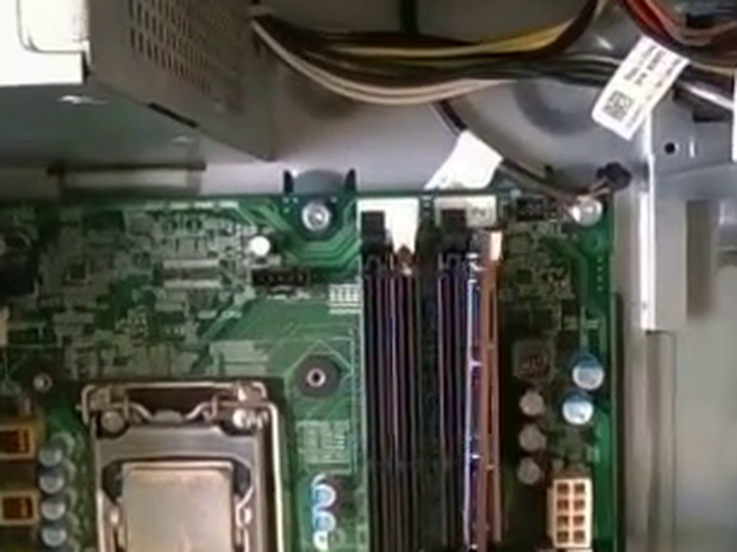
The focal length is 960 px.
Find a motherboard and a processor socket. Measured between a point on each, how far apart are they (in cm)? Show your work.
Motherboard: at (46, 454), depth: about 25.3 cm
Processor socket: at (186, 449), depth: about 25.6 cm
Difference across the image: about 3.7 cm
Depth difference = 25.6 - 25.3 = 0.3 cm
Distance = sqrt(difference across the image^2 + depth difference^2) = sqrt(3.7^2 + 0.3^2) = 3.7 cm
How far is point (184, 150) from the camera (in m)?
0.221
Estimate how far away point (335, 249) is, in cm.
25.7
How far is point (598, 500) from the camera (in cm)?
26.1
